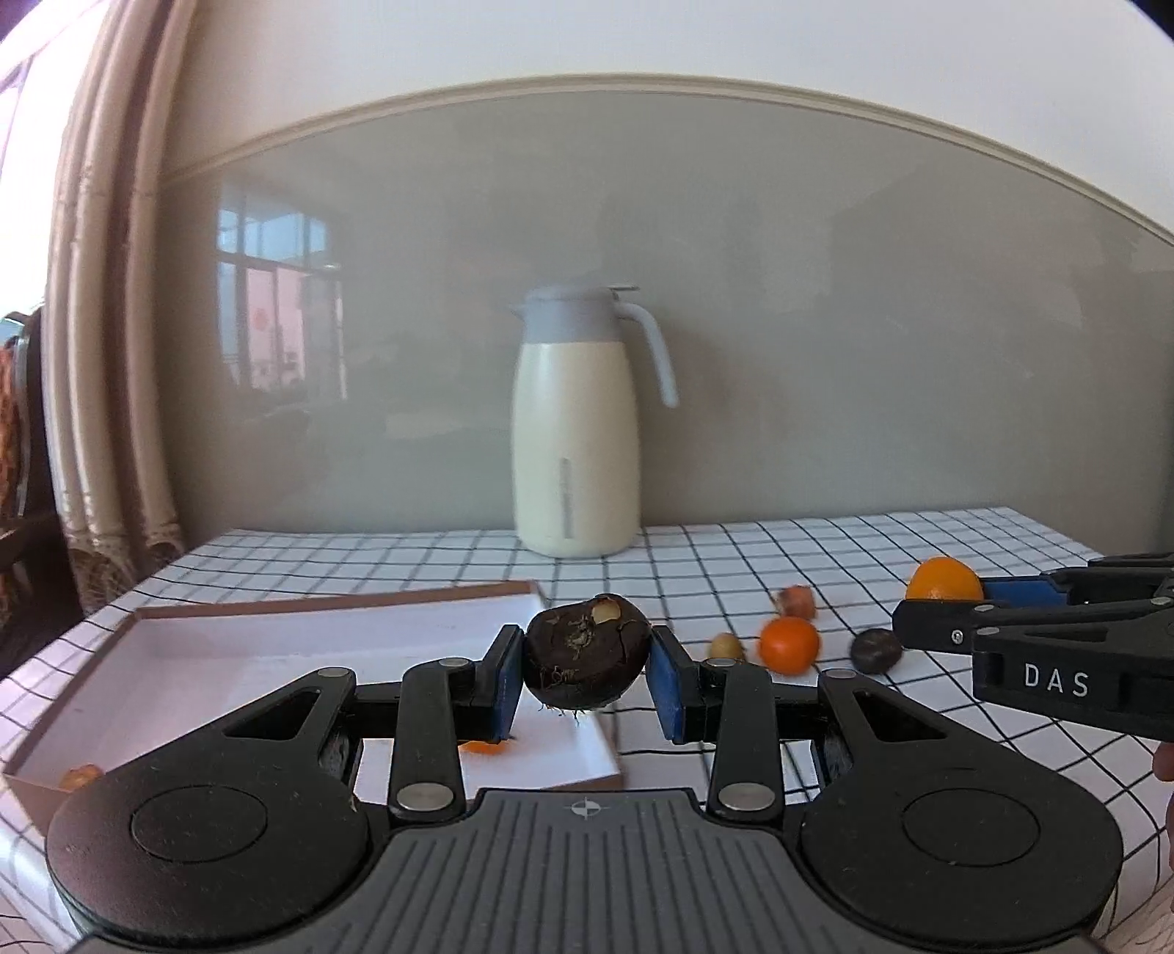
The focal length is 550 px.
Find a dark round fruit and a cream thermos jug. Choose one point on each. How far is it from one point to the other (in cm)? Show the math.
Dark round fruit: pixel (585, 650), depth: about 13.1 cm
Cream thermos jug: pixel (577, 432), depth: about 52.3 cm
Offset across the image: about 10.7 cm
Depth offset = 52.3 - 13.1 = 39.2 cm
Distance = sqrt(offset across the image^2 + depth offset^2) = sqrt(10.7^2 + 39.2^2) = 40.6 cm
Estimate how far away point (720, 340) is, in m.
0.613
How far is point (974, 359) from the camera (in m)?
0.609
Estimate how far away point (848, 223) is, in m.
0.570
